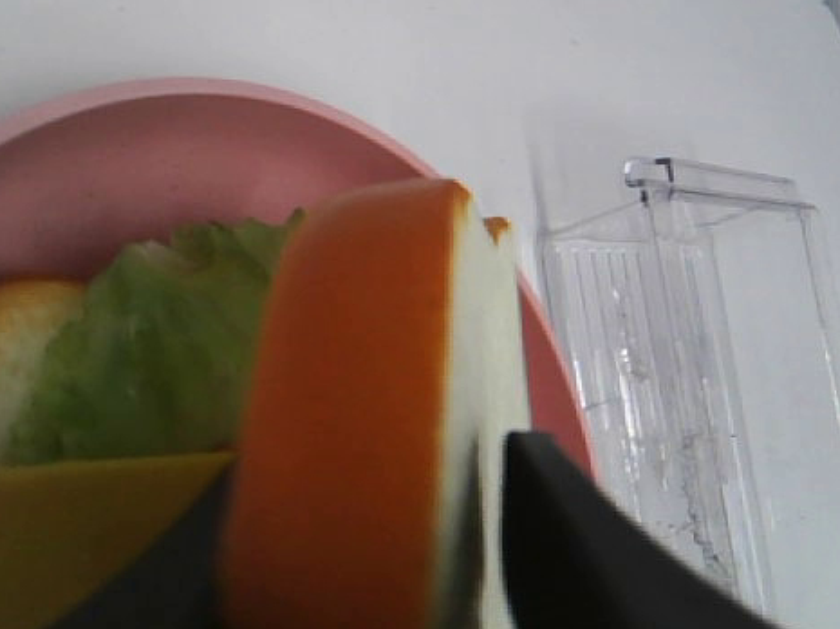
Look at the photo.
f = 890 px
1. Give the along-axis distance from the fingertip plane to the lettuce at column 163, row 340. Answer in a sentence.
Depth-wise, along the approach, the lettuce at column 163, row 340 lies in front of the fingers by 3.6 cm.
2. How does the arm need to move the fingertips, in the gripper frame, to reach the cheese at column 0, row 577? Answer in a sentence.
Seen from the gripper's frame, the fingertips reach the cheese at column 0, row 577 by moving 5.3 cm left, 1.1 cm down and 0.2 cm back.
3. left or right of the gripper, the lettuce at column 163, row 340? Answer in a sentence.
The side of the gripper that the lettuce at column 163, row 340 is on is the left.
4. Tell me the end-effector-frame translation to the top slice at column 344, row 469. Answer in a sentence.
The move that takes the tool tip to the top slice at column 344, row 469, in its own frame, is 0.5 cm left, 2.6 cm up and 3.2 cm back.
